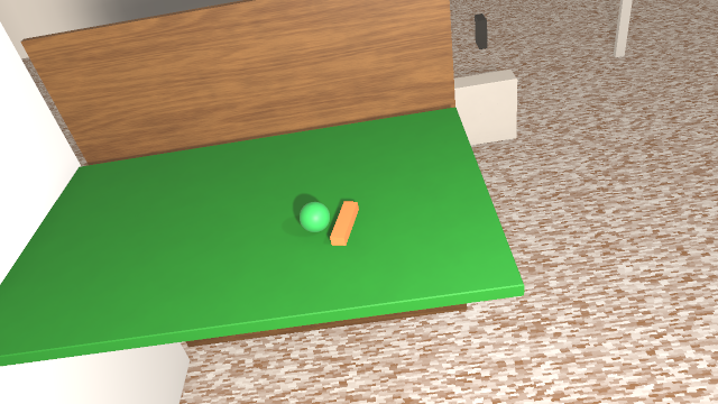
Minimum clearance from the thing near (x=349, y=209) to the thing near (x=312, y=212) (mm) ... 15 mm
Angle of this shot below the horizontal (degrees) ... 37°
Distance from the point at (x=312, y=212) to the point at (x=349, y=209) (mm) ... 91 mm
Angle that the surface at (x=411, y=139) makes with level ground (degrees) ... 0°
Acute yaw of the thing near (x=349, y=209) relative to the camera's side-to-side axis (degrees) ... 77°
